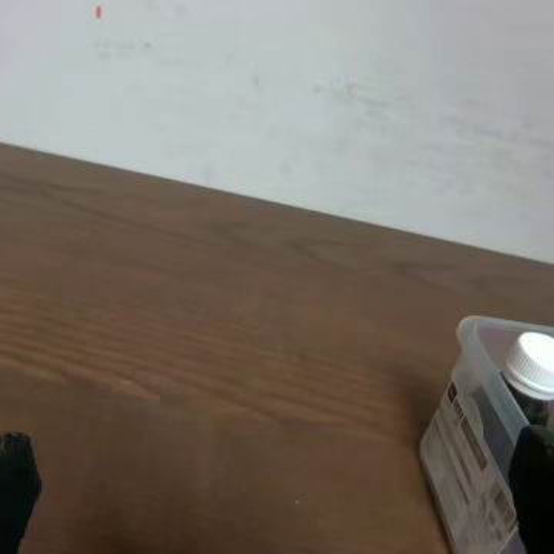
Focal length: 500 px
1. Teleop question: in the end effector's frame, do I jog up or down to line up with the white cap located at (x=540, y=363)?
The gripper should go down.
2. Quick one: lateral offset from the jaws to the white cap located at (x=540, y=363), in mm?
Looks like 136 mm right.
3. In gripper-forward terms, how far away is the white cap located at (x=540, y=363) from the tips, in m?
I'd say 0.129 m.
